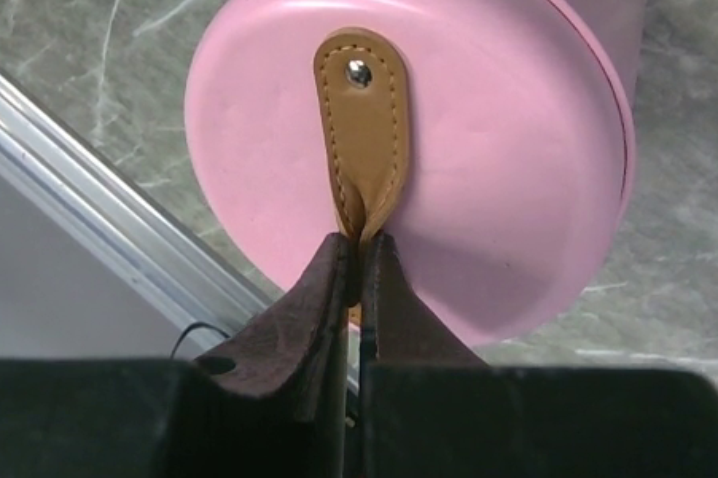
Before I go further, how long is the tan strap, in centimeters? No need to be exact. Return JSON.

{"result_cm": 4}

